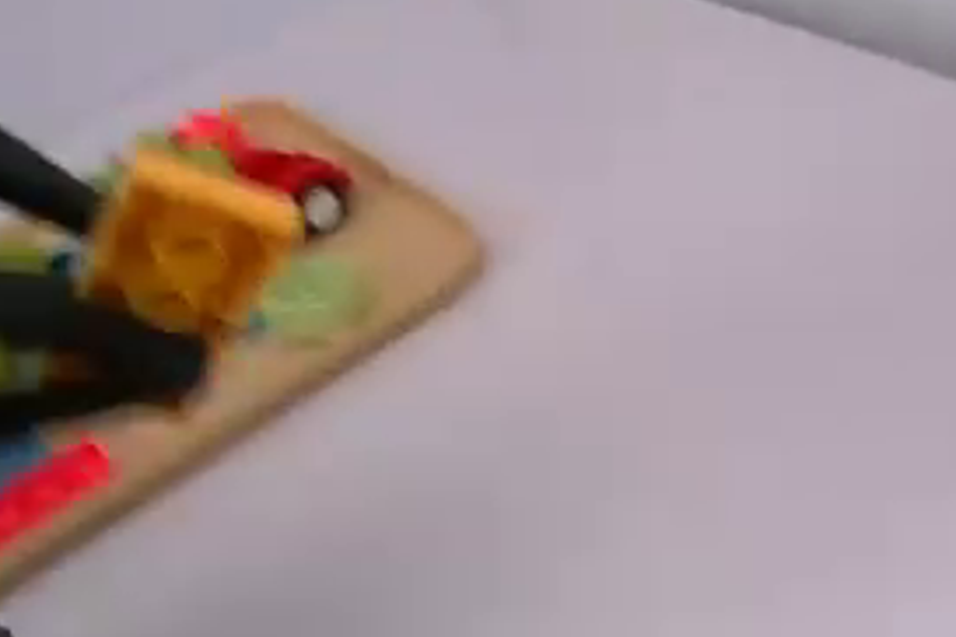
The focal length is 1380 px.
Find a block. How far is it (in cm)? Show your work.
Pixel: (190, 243)
Opposite edges: (104, 214), (267, 279)
Span in the image = √((267 - 104)² + (279 - 214)²) = 175 px
Real span ≈ 3.1 cm
Distance = focal length × real span / span in the image = 1380 × 3.1 / 175 = 24.4 cm
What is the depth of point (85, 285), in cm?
25.3
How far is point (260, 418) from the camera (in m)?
0.54
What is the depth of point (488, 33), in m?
0.79
